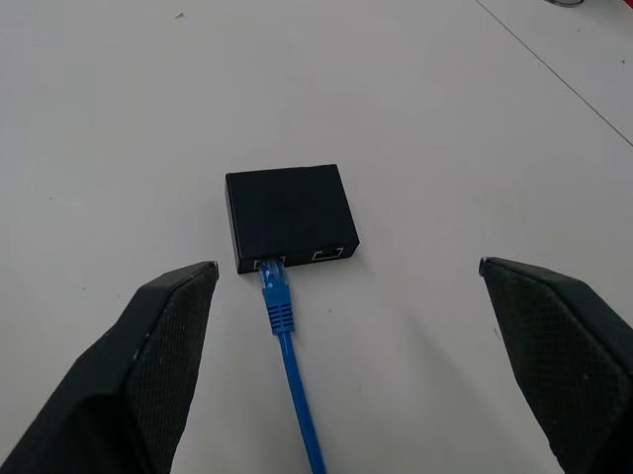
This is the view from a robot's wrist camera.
the spot at pixel (293, 238) distance from lens: 169 mm
distance camera to the spot at pixel (232, 205): 171 mm
measured depth of the spot at pixel (152, 293): 74 mm
the spot at pixel (232, 205) to the spot at pixel (190, 318) straight line: 94 mm
depth of the spot at pixel (199, 282): 89 mm
the spot at pixel (543, 361) distance from viewpoint: 76 mm
the spot at pixel (190, 318) z distance from camera: 83 mm
the spot at pixel (388, 372) range from camera: 165 mm
